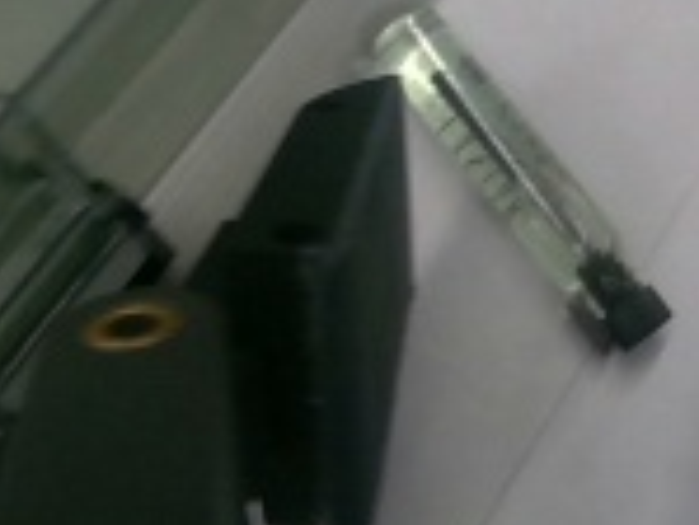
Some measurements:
Work out how far the spot at pixel (513, 25) is from the camera's viewpoint.
13.9 cm
So how far away from us is the spot at pixel (171, 325) in this picture?
8.0 cm
Which object lies further away from the lens, the spot at pixel (372, 283) or the spot at pixel (504, 494)?
the spot at pixel (504, 494)
